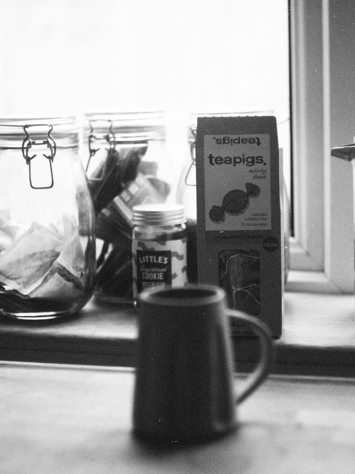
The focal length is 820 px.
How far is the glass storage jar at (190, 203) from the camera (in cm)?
117.3
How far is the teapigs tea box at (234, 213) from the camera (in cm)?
98.6
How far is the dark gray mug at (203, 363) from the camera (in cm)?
70.8
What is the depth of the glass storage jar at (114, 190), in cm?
119.2
